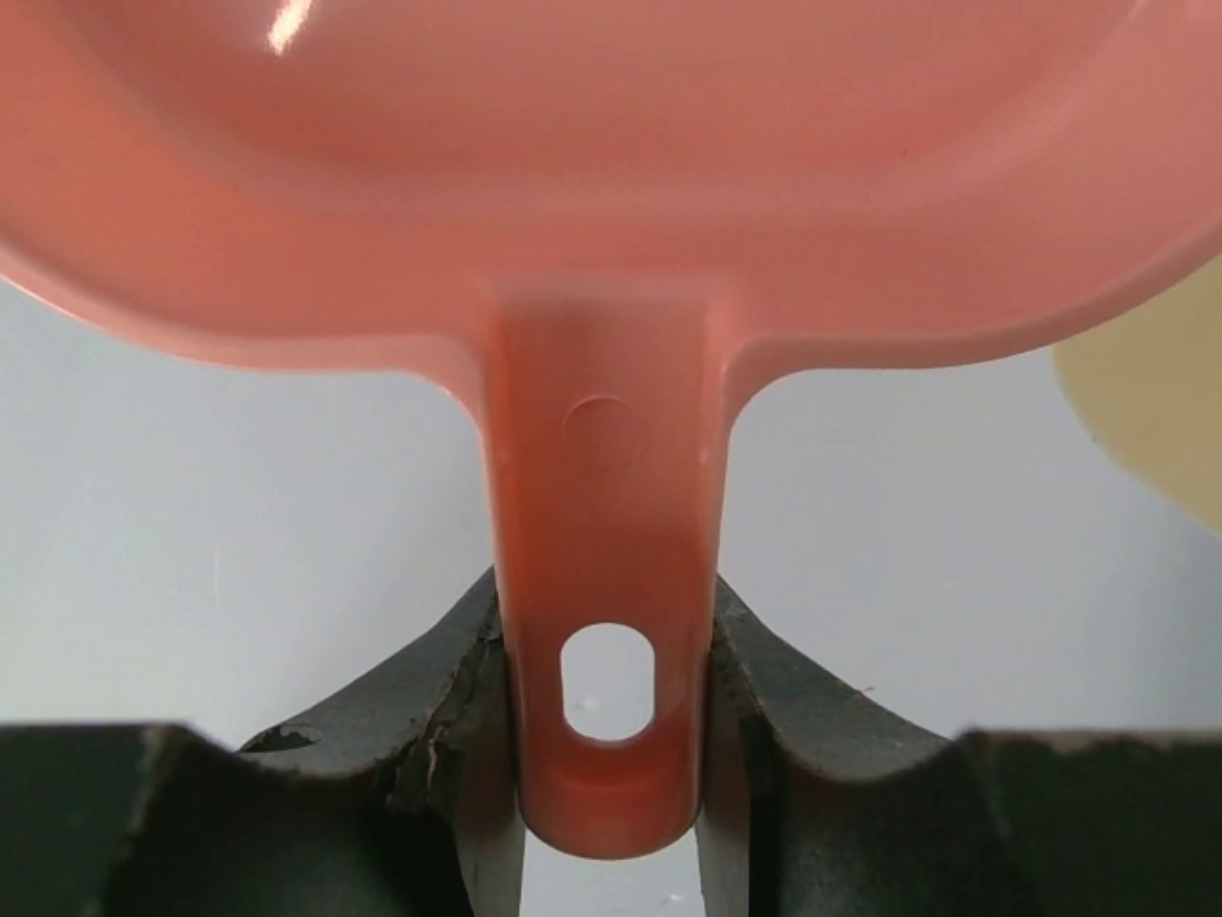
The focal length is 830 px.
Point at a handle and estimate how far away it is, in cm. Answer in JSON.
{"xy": [608, 425], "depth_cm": 9.3}
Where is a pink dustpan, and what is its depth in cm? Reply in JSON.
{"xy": [434, 132], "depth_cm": 10.5}
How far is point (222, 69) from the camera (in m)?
0.10
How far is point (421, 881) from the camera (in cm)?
5.9
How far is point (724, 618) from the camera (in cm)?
10.6
